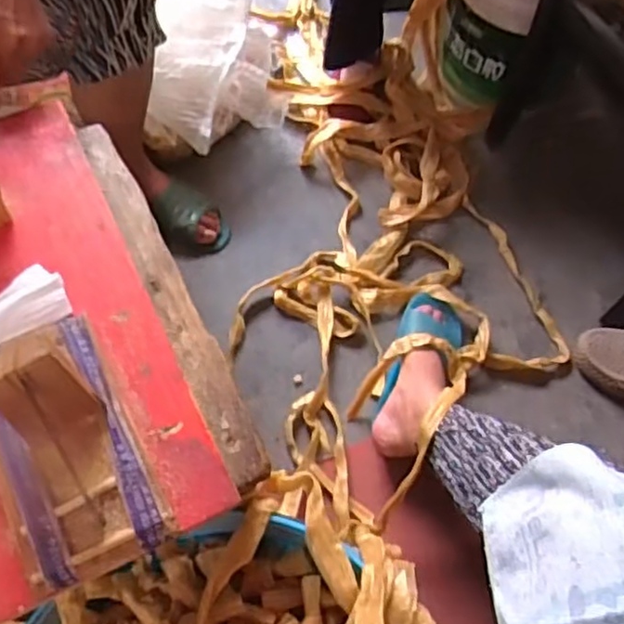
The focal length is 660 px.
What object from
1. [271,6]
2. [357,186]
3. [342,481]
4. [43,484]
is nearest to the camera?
[43,484]

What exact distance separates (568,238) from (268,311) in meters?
0.49

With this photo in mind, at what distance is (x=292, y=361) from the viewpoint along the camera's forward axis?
0.93 metres

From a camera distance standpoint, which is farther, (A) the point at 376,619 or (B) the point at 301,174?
(B) the point at 301,174

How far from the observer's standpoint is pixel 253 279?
3.173 ft

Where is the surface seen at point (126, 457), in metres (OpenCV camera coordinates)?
(-0.112, 0.088, 0.394)

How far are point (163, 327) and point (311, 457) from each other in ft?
1.41

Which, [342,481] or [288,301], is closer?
[342,481]

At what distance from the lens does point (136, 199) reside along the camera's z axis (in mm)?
529

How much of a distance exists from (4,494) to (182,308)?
0.17m

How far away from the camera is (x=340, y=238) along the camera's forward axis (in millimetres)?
1015

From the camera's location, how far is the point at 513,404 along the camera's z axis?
35.96 inches

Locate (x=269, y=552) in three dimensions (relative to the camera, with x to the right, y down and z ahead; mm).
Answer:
(-34, 189, 519)

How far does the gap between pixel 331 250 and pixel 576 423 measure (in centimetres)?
41.6

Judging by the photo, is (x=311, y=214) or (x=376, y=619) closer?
(x=376, y=619)

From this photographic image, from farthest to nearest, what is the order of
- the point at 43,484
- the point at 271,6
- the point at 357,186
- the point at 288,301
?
the point at 271,6
the point at 357,186
the point at 288,301
the point at 43,484

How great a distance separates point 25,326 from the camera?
1.464 ft

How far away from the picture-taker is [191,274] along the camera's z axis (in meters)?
0.99

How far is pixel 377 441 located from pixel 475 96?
2.009 ft

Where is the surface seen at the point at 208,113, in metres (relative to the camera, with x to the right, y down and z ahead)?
(-0.151, -0.289, 0.963)

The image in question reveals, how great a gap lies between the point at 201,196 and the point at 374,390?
41.0cm

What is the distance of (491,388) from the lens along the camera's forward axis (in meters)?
0.92

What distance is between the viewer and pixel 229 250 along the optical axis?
1.00 meters
